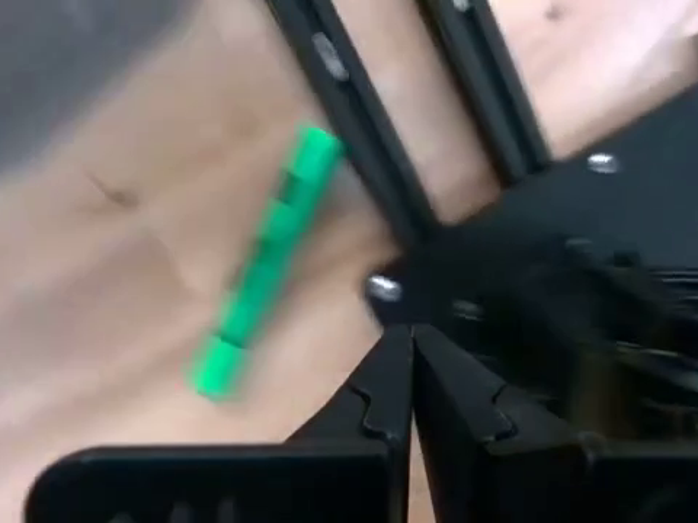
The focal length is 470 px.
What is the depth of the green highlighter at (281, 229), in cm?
20.1
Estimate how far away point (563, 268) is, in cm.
19.8
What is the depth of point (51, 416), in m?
0.205
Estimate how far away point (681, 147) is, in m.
0.204
